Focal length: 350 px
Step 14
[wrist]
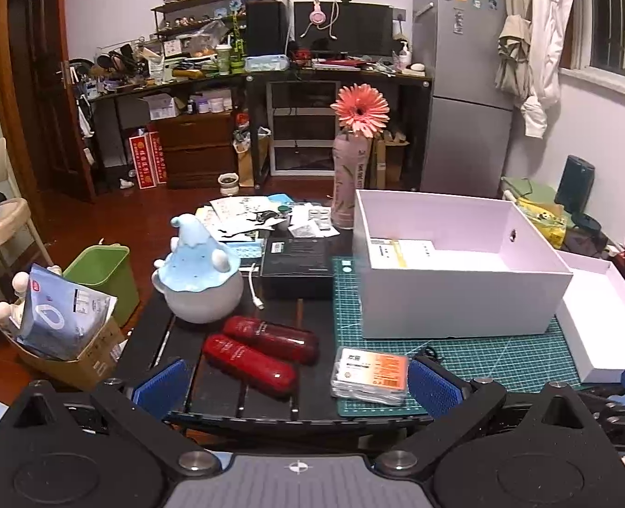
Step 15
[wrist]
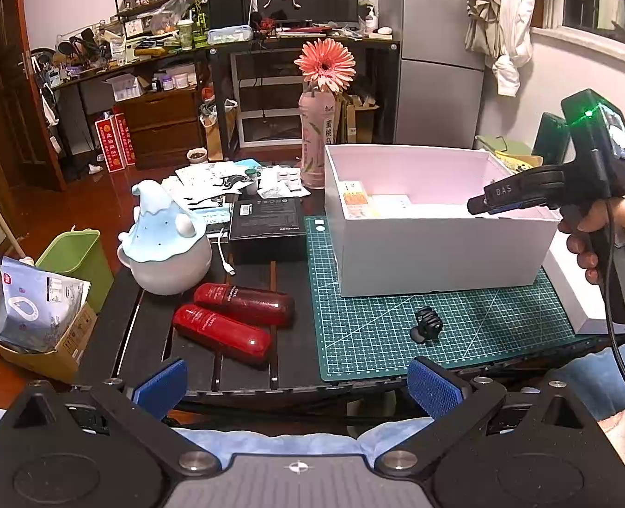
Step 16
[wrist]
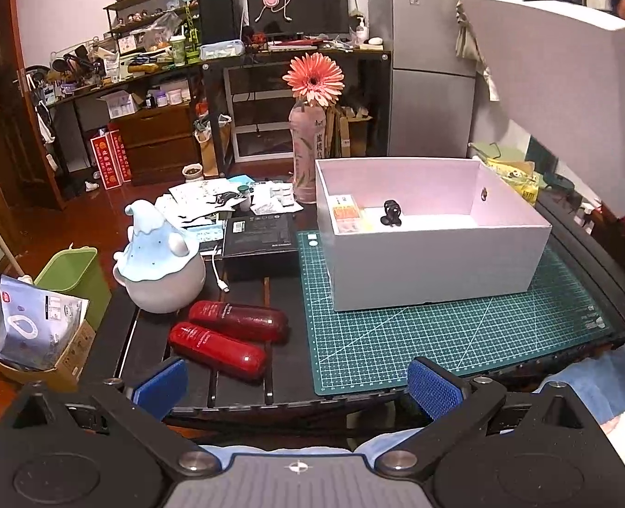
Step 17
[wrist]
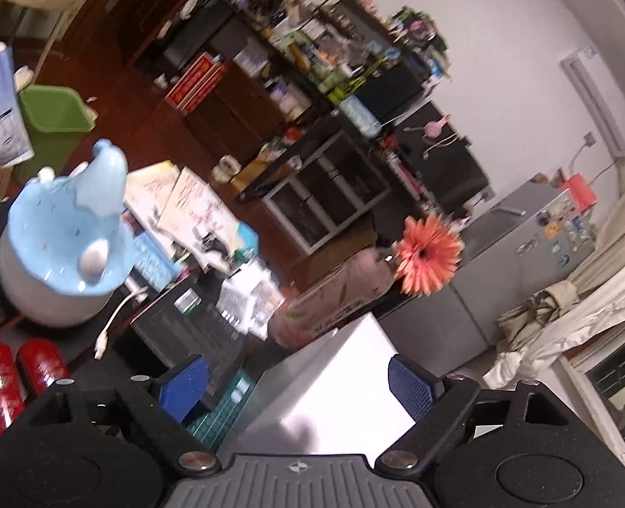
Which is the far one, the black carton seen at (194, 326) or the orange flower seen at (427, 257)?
orange flower

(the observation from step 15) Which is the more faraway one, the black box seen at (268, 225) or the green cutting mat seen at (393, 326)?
black box

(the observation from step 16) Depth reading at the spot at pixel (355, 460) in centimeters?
5.8

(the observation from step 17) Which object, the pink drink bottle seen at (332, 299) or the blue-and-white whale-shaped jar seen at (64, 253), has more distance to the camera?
pink drink bottle

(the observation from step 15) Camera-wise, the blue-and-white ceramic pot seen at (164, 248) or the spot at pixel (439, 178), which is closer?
blue-and-white ceramic pot seen at (164, 248)

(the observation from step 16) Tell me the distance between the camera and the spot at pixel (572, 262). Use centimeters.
48.4

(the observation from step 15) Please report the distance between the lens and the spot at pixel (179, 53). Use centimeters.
157.2

